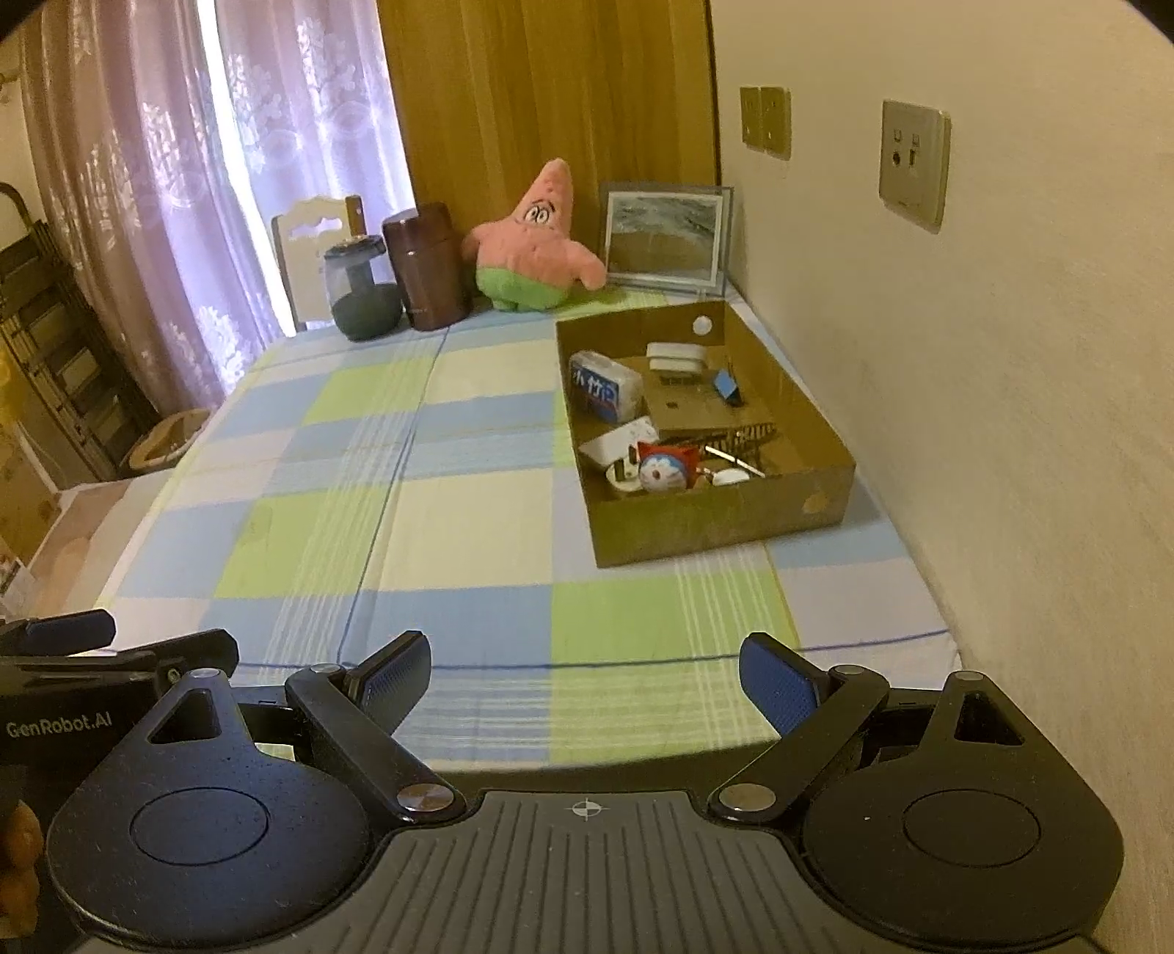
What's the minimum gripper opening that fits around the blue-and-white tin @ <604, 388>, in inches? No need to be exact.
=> 2
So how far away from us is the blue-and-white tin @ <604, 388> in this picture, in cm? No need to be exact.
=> 54
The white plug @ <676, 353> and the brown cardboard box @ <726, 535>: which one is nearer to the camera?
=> brown cardboard box
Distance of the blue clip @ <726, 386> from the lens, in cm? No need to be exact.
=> 56
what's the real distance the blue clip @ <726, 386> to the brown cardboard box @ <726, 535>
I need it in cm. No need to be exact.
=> 21
